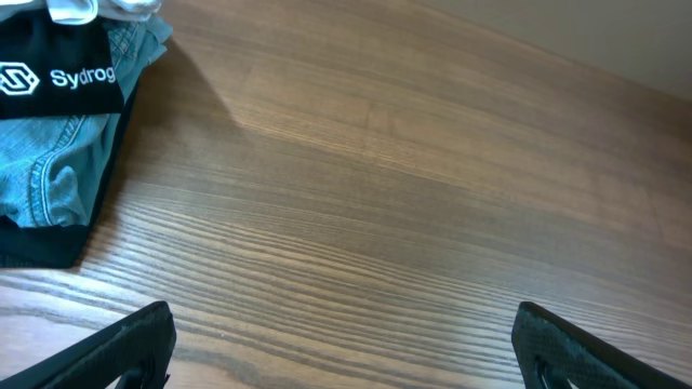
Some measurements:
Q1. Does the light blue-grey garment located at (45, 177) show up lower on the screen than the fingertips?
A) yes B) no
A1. B

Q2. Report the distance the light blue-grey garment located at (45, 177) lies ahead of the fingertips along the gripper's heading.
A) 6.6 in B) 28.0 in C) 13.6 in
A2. A

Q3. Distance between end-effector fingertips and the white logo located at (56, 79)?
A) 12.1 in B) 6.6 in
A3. A

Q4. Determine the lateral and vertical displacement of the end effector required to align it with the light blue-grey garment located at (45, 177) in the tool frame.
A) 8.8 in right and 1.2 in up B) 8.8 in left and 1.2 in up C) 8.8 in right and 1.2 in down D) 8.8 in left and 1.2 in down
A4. D

